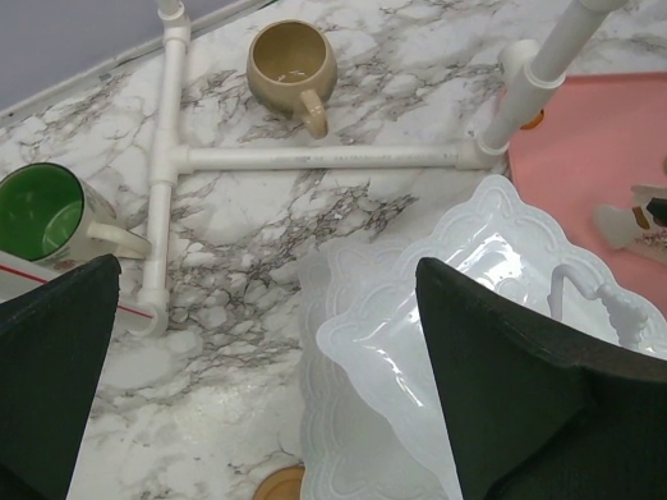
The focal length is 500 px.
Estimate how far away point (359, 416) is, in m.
0.364
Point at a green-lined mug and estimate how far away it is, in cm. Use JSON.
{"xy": [45, 218], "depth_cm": 53.4}
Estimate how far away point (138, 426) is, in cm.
50.8
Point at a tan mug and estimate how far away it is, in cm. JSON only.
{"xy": [291, 60], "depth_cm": 58.1}
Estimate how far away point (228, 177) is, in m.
0.592
